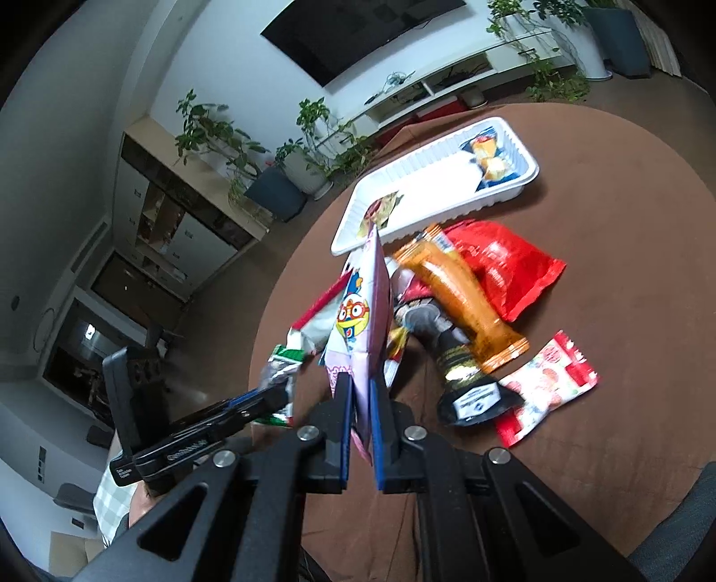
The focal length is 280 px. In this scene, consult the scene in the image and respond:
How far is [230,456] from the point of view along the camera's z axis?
63 millimetres

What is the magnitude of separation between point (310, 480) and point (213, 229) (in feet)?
11.90

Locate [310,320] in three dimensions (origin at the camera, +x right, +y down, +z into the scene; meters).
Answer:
(-0.053, 0.012, 0.305)

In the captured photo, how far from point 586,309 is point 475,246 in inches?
3.96

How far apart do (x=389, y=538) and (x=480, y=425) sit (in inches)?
4.14

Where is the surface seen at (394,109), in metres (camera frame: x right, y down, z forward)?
(0.275, -1.520, 1.661)

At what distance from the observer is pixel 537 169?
21.2 centimetres

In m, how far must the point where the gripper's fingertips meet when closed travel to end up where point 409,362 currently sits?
0.12

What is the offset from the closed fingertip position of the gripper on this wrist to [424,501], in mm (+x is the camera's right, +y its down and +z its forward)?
(15, 10, -76)

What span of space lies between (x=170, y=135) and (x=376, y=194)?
325.1 centimetres

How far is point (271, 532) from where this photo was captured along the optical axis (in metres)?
0.04

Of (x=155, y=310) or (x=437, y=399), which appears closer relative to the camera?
(x=437, y=399)

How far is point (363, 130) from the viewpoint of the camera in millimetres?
1753

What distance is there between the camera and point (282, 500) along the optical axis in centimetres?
5.0

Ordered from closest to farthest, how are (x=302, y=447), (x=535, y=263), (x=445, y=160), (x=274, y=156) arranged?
(x=302, y=447), (x=535, y=263), (x=445, y=160), (x=274, y=156)

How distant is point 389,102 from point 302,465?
2.25 meters

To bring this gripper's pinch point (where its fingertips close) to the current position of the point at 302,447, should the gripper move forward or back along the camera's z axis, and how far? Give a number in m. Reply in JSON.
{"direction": "back", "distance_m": 0.060}

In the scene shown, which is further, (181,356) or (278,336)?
(181,356)

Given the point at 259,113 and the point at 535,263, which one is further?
the point at 259,113

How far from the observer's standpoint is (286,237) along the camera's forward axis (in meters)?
2.38

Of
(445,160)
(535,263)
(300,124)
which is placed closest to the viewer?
(535,263)

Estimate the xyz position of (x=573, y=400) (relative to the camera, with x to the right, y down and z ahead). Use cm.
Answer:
(12.6, 5.3, 11.8)

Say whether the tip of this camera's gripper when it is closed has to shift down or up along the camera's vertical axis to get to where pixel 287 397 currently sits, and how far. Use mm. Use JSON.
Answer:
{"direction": "down", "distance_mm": 36}

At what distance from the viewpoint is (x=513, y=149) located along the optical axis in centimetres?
25.2

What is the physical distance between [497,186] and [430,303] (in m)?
0.15

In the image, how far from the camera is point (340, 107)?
5.870 feet

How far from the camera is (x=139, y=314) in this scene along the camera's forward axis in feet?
12.24
